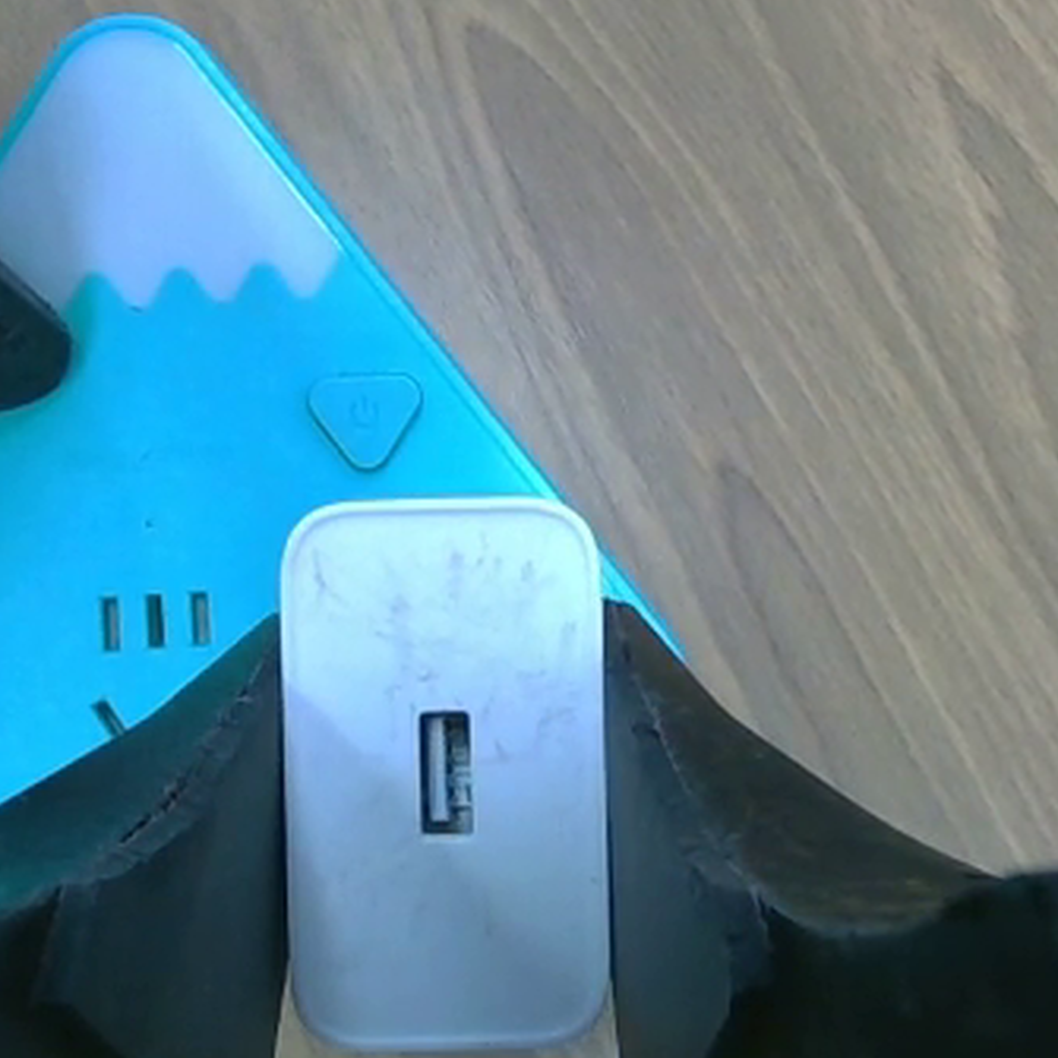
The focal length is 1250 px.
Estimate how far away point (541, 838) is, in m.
0.123
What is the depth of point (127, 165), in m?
0.169
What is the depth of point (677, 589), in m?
0.197
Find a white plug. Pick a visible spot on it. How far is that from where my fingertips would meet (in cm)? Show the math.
Where the fingertips would meet: pixel (452, 638), depth ≈ 14.9 cm
White plug: pixel (440, 816), depth ≈ 12.4 cm
Forward = object depth − fingertip depth = 12.4 − 14.9 = -2.5 cm
Right of the fingertips ≈ 0.0 cm
Down from the fingertips ≈ 1.5 cm
Straight-line distance = √(forward² + right² + down²) = √((-2.5)² + 0.0² + 1.5²) = 2.9 cm
